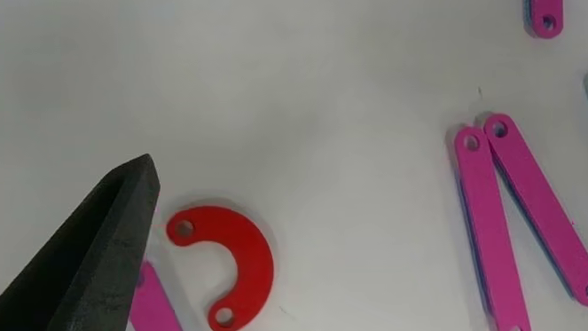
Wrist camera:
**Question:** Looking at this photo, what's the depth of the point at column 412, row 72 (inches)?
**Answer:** 13 inches or so.

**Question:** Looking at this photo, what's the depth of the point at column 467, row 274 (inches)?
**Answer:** 13 inches or so.

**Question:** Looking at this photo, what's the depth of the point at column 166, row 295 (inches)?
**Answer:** 12 inches or so.

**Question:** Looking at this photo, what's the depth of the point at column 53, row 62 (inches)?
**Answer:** 12 inches or so.

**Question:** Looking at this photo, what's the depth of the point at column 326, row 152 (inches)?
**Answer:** 13 inches or so.

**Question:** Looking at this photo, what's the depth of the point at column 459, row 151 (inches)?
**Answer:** 13 inches or so.

